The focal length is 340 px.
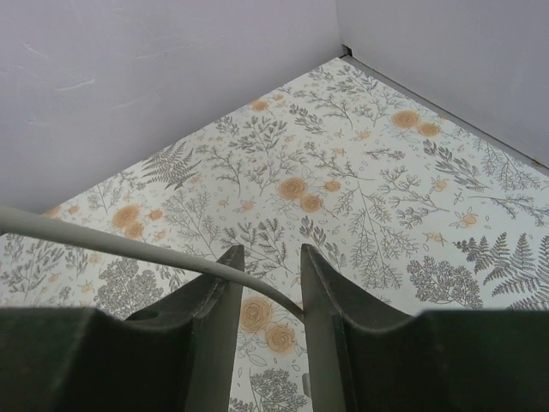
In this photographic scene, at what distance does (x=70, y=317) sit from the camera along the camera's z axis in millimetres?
33

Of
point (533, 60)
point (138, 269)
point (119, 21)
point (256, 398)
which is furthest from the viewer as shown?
point (119, 21)

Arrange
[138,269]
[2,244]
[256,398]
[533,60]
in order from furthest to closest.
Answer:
[2,244]
[138,269]
[533,60]
[256,398]

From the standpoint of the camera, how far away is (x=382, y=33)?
56.1 cm

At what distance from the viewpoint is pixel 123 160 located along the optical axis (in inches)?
24.60

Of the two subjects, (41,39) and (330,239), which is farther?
(41,39)

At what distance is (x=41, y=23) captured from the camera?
46.1 cm

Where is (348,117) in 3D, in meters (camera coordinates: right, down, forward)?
(0.118, -0.147, 0.536)

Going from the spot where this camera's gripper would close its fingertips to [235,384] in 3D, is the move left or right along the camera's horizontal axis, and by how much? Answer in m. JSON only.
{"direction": "left", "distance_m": 0.037}

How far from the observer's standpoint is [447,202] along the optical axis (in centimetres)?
39.4

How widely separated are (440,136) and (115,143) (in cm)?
53.5

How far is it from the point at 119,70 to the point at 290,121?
0.287 metres

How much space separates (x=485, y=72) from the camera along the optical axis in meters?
0.425

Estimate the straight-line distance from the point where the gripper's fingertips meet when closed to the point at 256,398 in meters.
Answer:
0.231

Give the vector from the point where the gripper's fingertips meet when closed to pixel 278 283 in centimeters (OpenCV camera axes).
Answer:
(0.5, 6.5, 23.5)

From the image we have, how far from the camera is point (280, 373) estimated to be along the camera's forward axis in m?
0.324

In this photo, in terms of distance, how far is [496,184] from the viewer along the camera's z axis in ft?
1.289

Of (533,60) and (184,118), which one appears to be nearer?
(533,60)

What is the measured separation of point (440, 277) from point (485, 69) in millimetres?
278

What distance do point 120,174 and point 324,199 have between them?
37.6 centimetres

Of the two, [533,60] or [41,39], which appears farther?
[41,39]

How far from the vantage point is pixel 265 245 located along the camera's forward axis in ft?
1.387

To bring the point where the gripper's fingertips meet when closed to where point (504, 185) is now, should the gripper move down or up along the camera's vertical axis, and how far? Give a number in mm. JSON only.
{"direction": "up", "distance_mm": 47}

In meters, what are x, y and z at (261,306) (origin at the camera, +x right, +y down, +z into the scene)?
(-0.015, 0.107, 0.373)

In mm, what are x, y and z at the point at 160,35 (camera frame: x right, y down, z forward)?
(-182, -278, 533)

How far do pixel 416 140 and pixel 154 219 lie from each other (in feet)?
1.294

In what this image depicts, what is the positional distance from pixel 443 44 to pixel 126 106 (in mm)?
504
